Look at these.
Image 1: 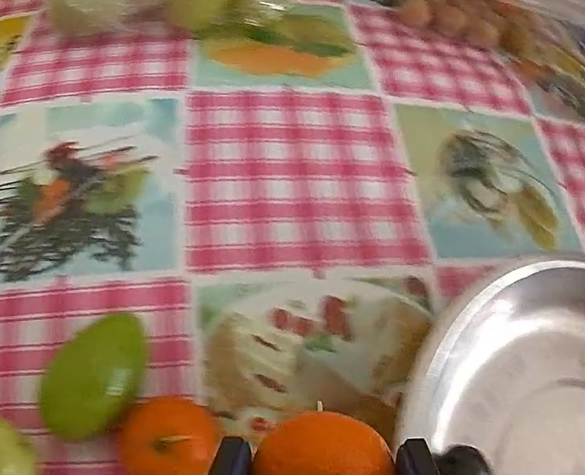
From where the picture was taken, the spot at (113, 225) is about 23.2 cm away.
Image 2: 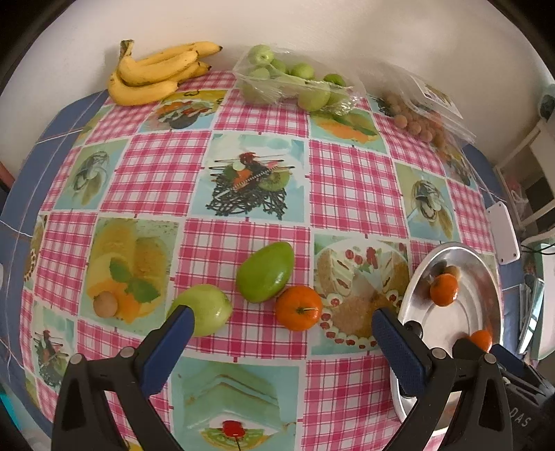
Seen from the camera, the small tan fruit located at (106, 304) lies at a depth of 13.7 cm.
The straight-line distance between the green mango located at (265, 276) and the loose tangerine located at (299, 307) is 3.4 cm.
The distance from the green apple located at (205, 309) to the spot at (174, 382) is 8.5 cm.
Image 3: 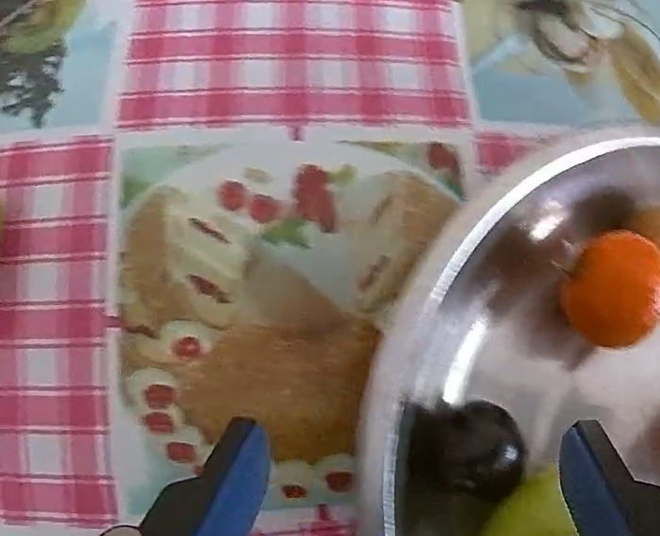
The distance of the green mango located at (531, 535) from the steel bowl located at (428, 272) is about 7.5 cm.
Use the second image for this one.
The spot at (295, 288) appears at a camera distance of 16.3 cm.
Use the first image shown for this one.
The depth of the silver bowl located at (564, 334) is 23.7 cm.
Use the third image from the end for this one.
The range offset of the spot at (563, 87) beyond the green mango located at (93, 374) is 20.4 cm.
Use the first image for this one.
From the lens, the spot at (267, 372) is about 20.5 cm away.
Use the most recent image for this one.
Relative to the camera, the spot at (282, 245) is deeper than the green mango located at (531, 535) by 4.5 cm.
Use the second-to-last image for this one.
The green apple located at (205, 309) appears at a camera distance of 14.0 cm.
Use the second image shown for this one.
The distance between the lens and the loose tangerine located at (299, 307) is 15.4 cm.
